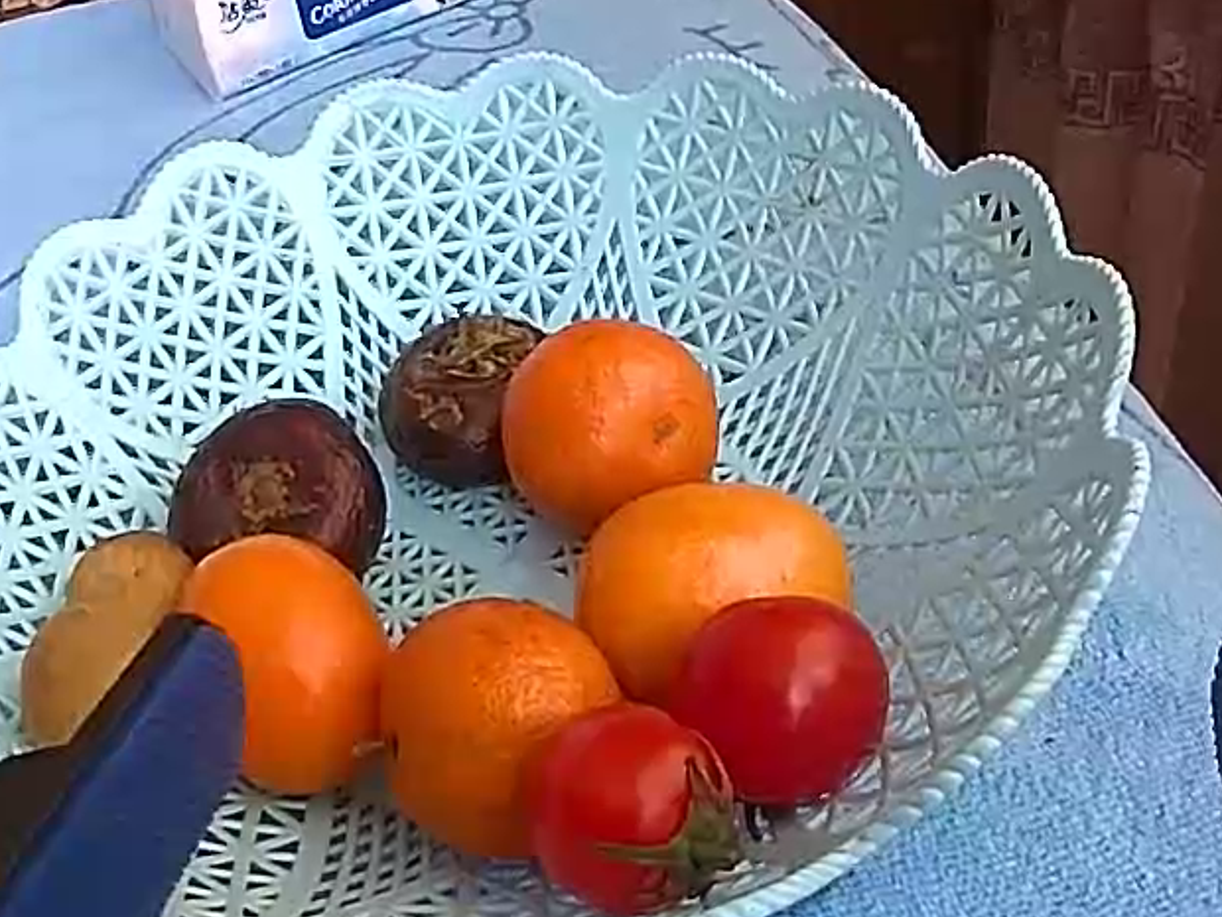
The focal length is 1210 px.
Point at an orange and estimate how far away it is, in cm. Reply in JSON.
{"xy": [606, 413], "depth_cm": 20.8}
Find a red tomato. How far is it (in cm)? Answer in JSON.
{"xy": [781, 681], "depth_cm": 14.8}
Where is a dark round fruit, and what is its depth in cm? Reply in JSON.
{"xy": [288, 468], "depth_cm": 20.7}
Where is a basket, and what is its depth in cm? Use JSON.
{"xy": [901, 324], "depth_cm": 23.6}
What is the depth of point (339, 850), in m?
0.165
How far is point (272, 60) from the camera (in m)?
0.424
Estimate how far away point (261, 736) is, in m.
0.162
